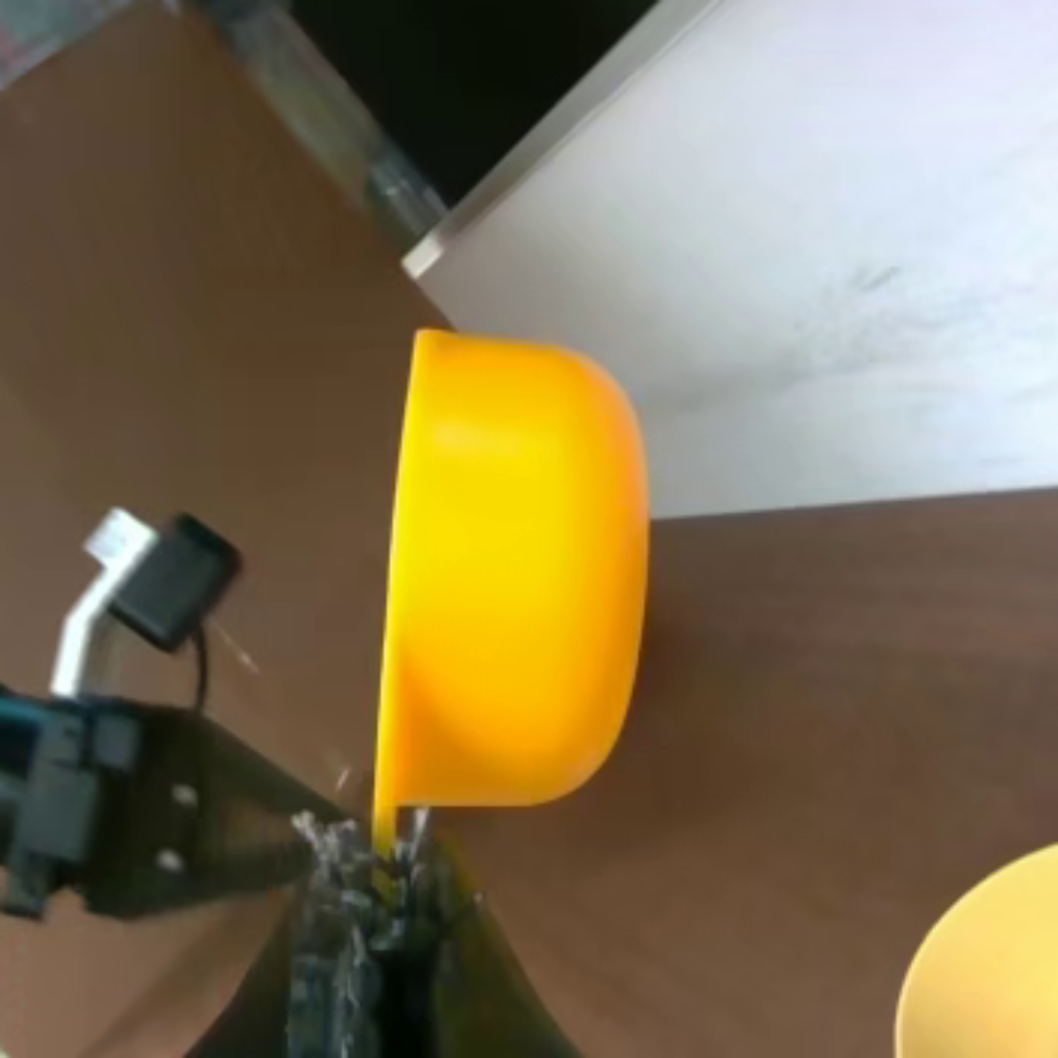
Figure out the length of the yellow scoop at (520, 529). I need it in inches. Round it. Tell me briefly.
2 in end to end.
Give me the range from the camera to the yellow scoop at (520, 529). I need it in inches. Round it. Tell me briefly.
Roughly 4 in.
